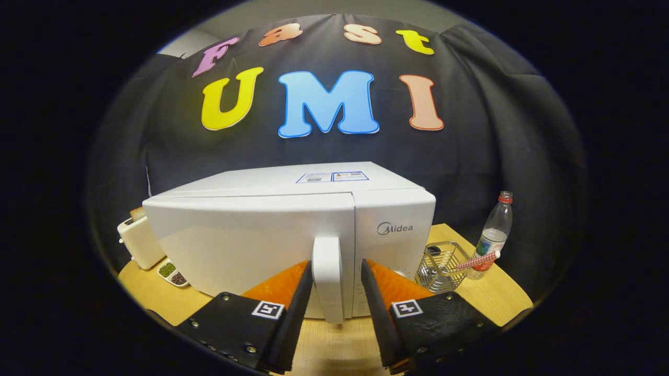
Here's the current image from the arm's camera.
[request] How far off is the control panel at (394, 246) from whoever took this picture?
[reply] ~0.134 m
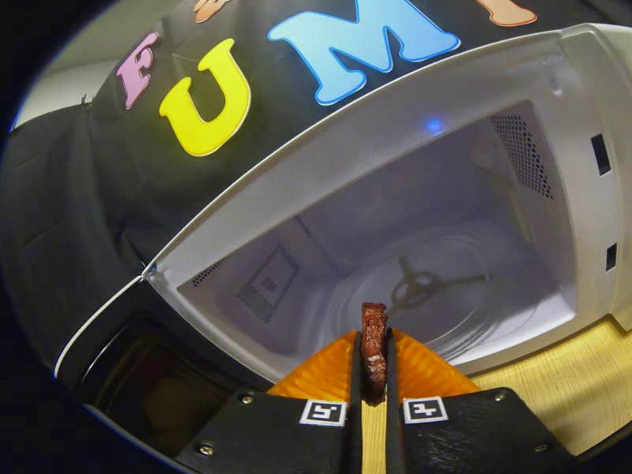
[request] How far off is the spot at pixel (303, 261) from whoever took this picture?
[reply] ~0.378 m
